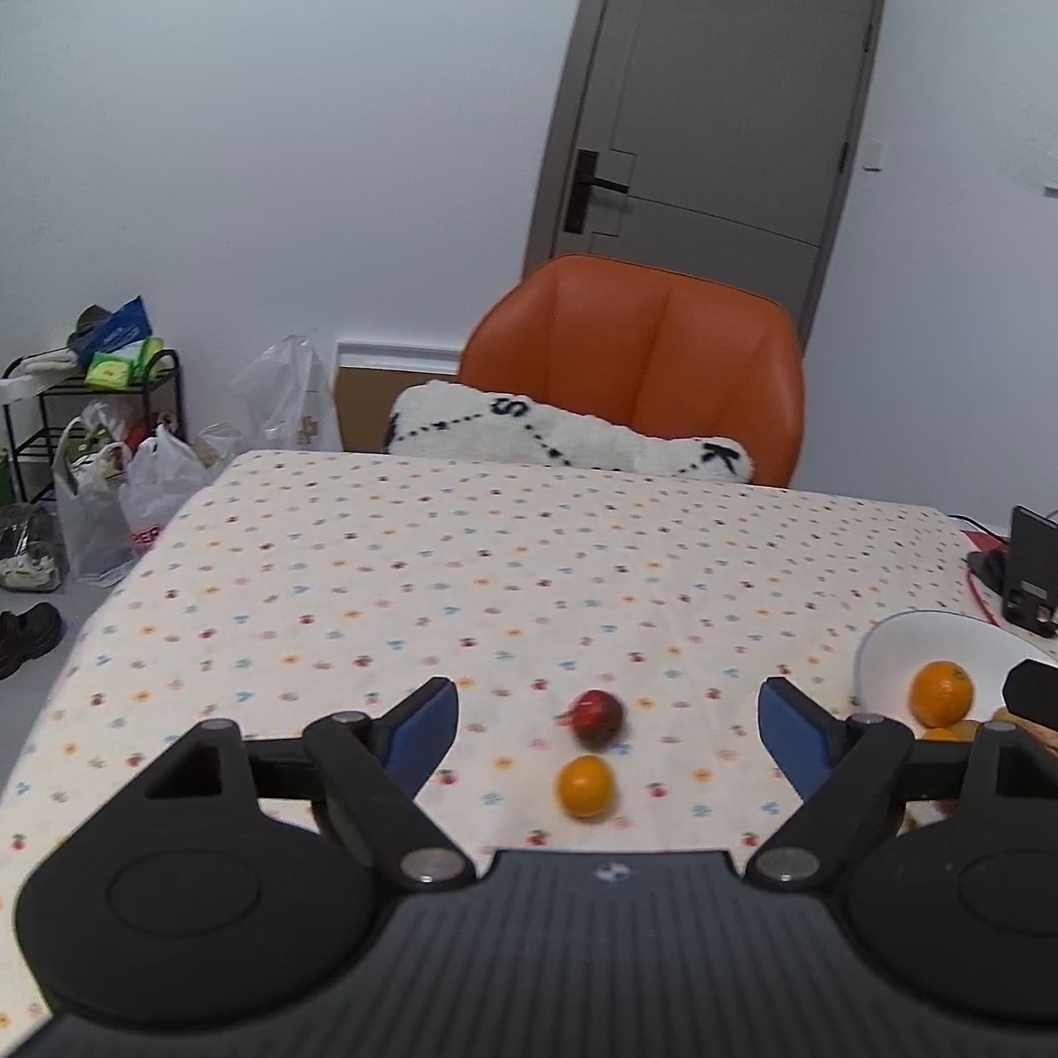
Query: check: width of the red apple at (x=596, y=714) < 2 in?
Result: Yes
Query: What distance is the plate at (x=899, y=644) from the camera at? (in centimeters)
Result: 32.9 cm
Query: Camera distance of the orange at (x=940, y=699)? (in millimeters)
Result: 291 mm
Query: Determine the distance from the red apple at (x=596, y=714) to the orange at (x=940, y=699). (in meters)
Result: 0.191 m
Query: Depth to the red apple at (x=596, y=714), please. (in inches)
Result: 10.2 in
